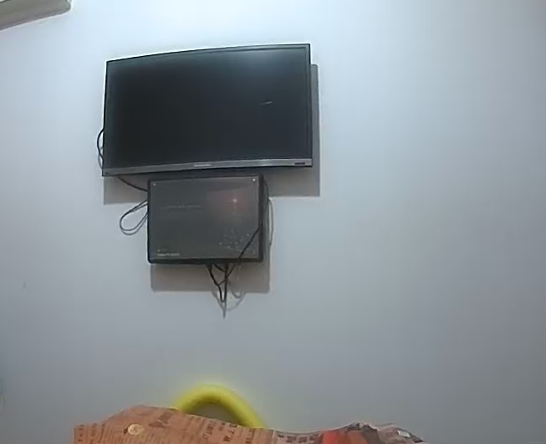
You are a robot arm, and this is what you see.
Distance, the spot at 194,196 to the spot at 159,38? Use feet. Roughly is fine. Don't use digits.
two feet
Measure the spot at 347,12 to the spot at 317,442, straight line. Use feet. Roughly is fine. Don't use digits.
five feet
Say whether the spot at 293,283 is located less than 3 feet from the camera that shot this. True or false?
false
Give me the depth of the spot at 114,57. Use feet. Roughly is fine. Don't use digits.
six feet
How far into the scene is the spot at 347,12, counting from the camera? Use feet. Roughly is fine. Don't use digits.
six feet
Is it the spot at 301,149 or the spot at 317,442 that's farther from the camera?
the spot at 301,149
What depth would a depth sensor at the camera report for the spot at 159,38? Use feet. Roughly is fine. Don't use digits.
six feet
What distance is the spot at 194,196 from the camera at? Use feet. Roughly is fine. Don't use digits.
six feet
